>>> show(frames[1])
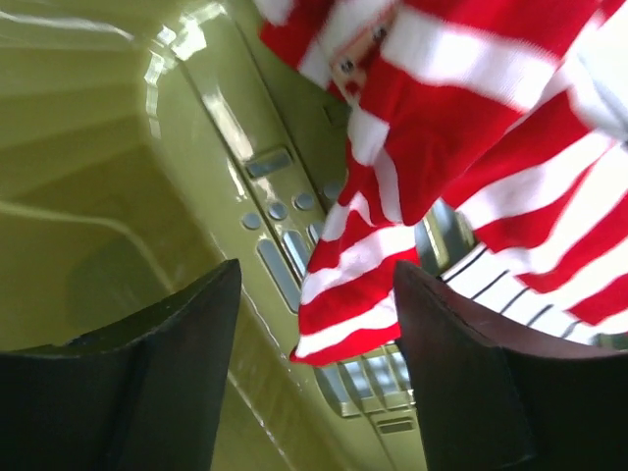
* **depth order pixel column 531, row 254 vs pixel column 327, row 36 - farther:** pixel column 531, row 254
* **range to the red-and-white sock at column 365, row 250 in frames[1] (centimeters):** 16.0
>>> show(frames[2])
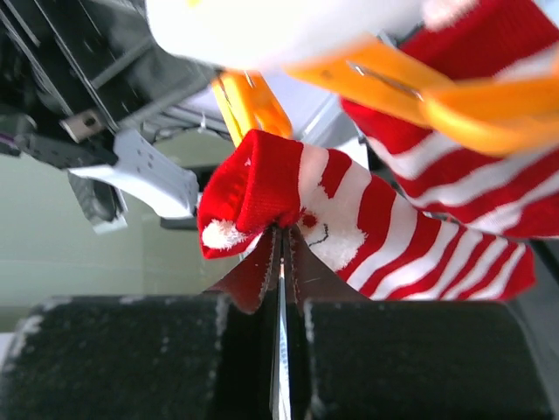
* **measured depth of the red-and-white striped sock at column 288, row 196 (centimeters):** 14.2
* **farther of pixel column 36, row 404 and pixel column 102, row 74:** pixel column 102, row 74
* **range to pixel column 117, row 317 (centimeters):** 3.8
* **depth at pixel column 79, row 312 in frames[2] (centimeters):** 3.9
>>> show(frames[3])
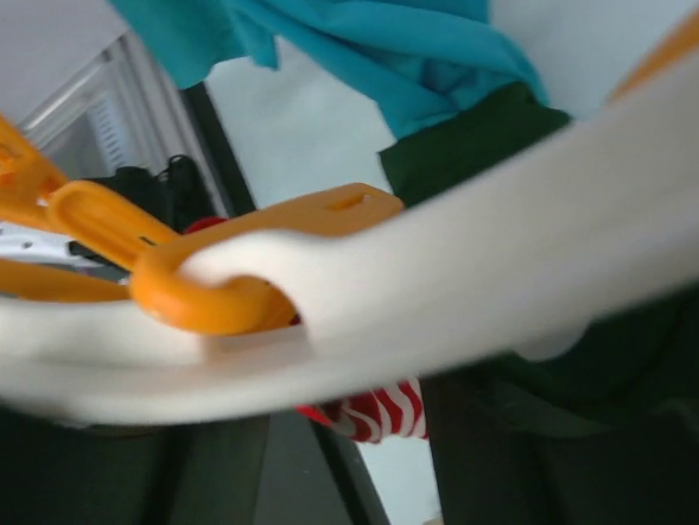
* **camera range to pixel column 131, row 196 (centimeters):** 39.6
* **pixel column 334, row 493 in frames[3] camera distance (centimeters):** 45.3
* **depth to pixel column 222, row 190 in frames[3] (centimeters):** 49.6
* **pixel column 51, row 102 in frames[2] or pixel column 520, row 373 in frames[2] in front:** pixel column 520, row 373 in frames[2]
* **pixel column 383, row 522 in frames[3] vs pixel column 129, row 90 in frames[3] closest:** pixel column 383, row 522 in frames[3]
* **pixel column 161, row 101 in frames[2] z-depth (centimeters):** 17.2
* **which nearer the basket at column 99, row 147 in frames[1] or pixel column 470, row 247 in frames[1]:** basket at column 99, row 147 in frames[1]
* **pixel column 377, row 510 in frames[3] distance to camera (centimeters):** 43.6
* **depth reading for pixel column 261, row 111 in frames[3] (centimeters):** 50.1
